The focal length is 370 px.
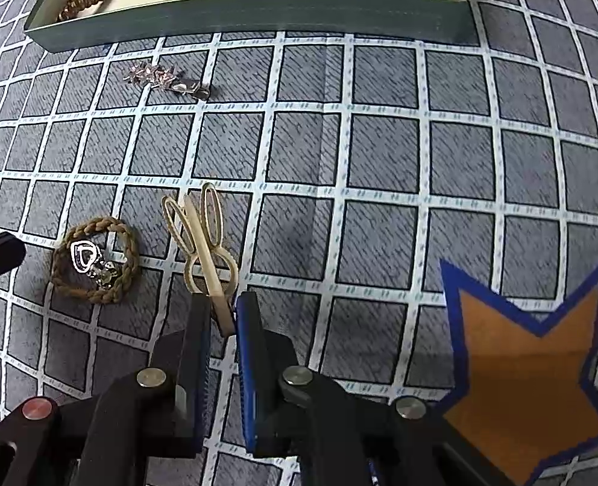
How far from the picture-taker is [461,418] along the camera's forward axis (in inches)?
5.70

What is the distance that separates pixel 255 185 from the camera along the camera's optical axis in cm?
17.2

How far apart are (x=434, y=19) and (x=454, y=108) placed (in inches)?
1.79

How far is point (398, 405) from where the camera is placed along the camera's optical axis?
70 millimetres

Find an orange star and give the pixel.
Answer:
[525,378]

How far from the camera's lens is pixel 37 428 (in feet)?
0.163

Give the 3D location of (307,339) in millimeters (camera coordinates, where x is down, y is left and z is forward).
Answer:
(42, -5, 159)

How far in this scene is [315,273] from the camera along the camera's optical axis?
0.163m

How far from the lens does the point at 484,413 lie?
0.144 metres

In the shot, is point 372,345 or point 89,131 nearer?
point 372,345

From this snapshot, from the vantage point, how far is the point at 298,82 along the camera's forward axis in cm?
17.6

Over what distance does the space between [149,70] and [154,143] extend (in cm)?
4.7

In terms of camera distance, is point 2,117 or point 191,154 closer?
point 191,154

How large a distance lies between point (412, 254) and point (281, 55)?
121mm

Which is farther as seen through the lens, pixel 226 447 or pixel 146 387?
pixel 226 447

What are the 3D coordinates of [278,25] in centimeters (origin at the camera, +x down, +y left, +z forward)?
(-11.7, 0.7, 17.7)

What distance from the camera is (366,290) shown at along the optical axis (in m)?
0.159

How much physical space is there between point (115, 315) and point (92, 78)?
0.154m
